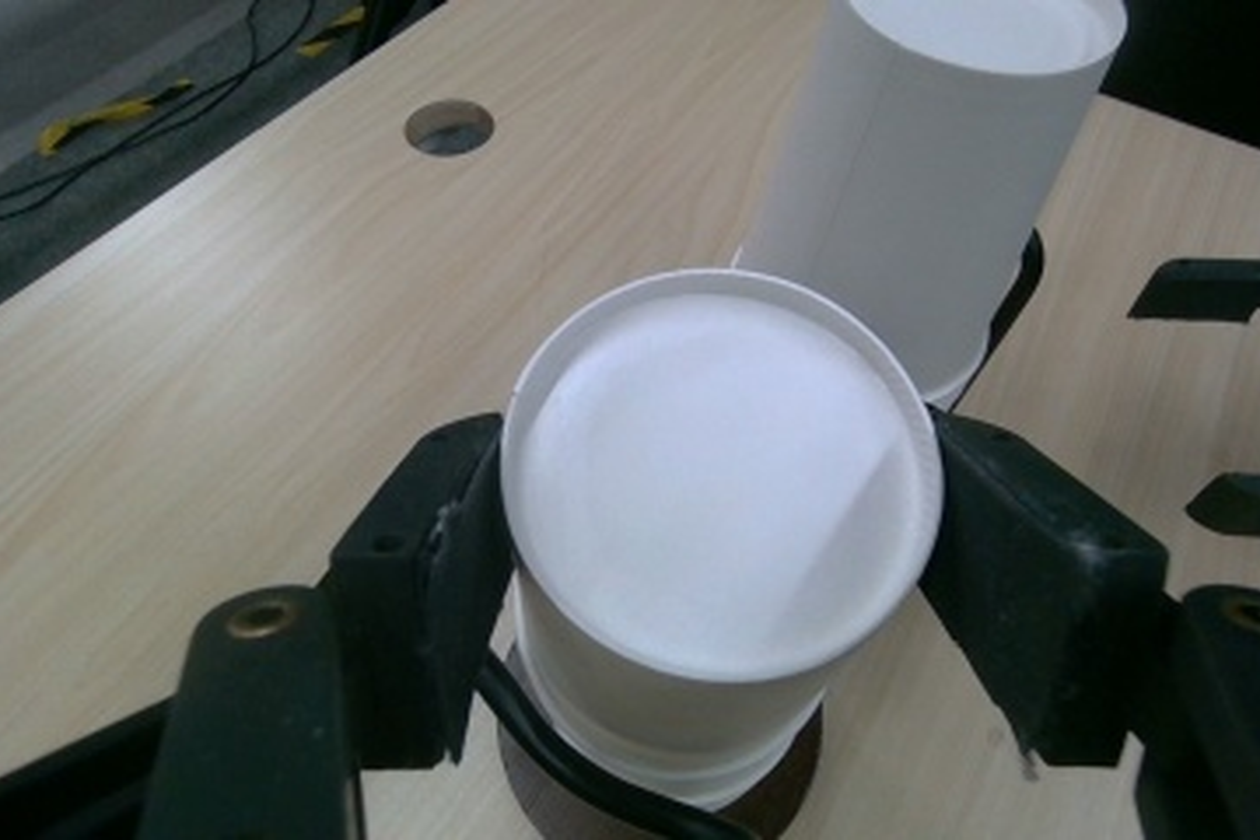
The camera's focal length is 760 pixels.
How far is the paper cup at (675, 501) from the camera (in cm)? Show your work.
Actual size ≈ 4.8 cm
Opposite edges: (519, 381), (857, 642)
Apparent size = sqrt((857 - 519)^2 + (642 - 381)^2) = 427 px
Distance from the camera = focal length * actual size / apparent size = 760 * 4.8 / 427 = 8.5 cm
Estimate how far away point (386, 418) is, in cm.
31.9
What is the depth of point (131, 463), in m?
0.305
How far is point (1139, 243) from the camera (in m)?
0.387
